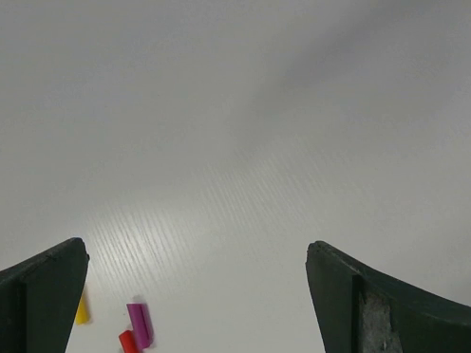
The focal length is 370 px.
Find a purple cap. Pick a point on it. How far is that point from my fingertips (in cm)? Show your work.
Where the fingertips would meet: pixel (202, 244), depth ≈ 14.9 cm
Purple cap: pixel (139, 311), depth ≈ 33.8 cm
Ahead = object depth − fingertip depth = 33.8 − 14.9 = 18.9 cm
Right of the fingertips ≈ -6.2 cm
Down from the fingertips ≈ 8.3 cm
Distance = √(ahead² + right² + down²) = √(18.9² + (-6.2)² + 8.3²) = 21.6 cm
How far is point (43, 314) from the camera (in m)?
0.11
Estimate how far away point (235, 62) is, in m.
0.33
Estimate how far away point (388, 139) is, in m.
0.28
